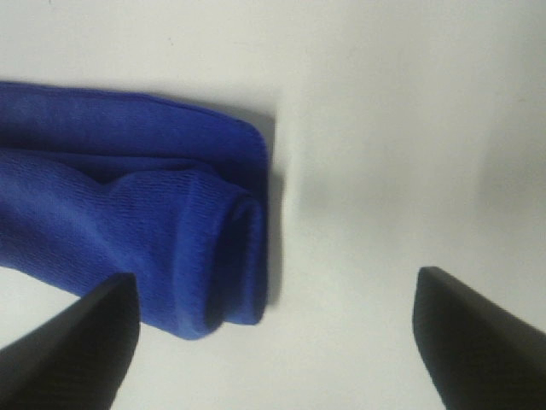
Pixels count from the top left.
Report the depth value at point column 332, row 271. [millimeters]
Approximately 198 millimeters.
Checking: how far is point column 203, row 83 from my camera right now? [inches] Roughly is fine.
Close to 8 inches.
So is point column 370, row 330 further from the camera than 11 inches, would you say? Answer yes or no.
No
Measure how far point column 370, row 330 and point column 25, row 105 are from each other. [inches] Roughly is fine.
The distance is about 9 inches.
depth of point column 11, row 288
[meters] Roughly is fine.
About 0.28 meters.
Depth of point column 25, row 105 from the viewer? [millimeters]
I'd say 238 millimeters.
